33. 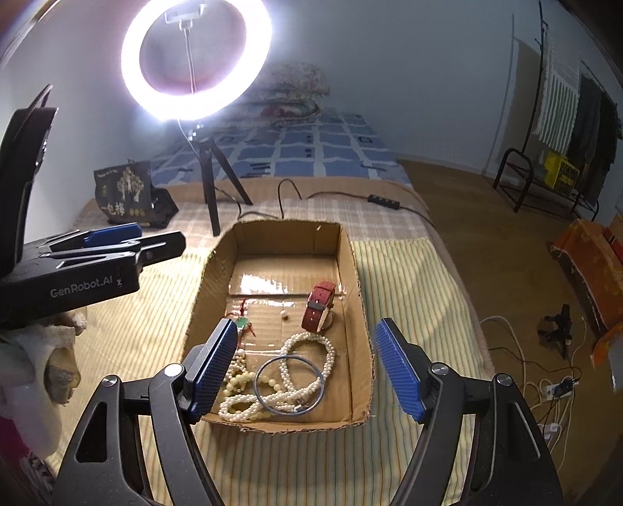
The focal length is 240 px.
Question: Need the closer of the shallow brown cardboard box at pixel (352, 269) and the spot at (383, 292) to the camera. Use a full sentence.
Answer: Of the shallow brown cardboard box at pixel (352, 269) and the spot at (383, 292), nearest the camera position is the shallow brown cardboard box at pixel (352, 269).

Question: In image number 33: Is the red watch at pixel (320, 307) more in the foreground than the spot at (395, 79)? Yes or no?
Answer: yes

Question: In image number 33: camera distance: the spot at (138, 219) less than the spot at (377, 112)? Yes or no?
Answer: yes

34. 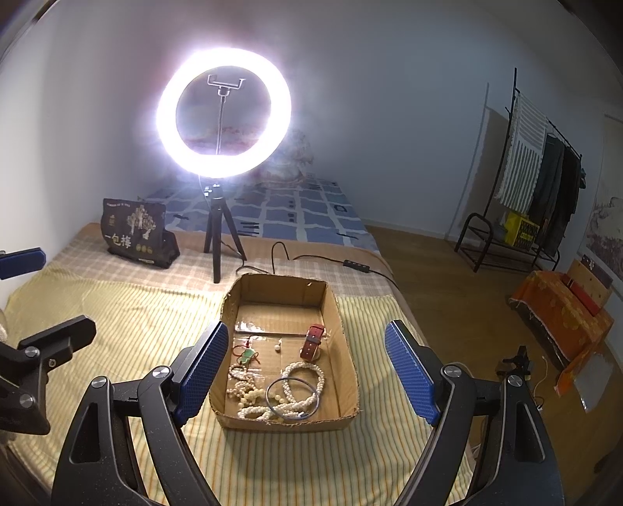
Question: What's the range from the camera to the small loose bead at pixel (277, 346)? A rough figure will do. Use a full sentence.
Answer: The small loose bead at pixel (277, 346) lies at roughly 36 centimetres from the camera.

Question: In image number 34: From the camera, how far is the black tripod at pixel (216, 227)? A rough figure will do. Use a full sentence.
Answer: Measured from the camera, the black tripod at pixel (216, 227) is 48 centimetres away.

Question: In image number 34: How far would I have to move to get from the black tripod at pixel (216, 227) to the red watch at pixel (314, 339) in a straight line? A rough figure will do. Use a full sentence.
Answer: From the black tripod at pixel (216, 227) to the red watch at pixel (314, 339) it is 31 centimetres.

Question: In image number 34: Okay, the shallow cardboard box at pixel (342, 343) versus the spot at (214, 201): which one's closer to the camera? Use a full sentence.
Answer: Comparing how far the shallow cardboard box at pixel (342, 343) and the spot at (214, 201) are from the camera, the nearer is the shallow cardboard box at pixel (342, 343).

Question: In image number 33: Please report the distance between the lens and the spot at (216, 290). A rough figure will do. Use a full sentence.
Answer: The range from the camera to the spot at (216, 290) is 29 centimetres.

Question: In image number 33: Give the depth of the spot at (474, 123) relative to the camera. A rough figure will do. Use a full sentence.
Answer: The z-distance from the camera to the spot at (474, 123) is 125 centimetres.

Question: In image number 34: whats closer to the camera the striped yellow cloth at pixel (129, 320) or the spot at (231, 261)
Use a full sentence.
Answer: The striped yellow cloth at pixel (129, 320) and the spot at (231, 261) differ in depth, and the closer of them is the striped yellow cloth at pixel (129, 320).

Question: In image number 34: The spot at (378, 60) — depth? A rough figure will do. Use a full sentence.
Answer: The depth of the spot at (378, 60) is 121 centimetres.

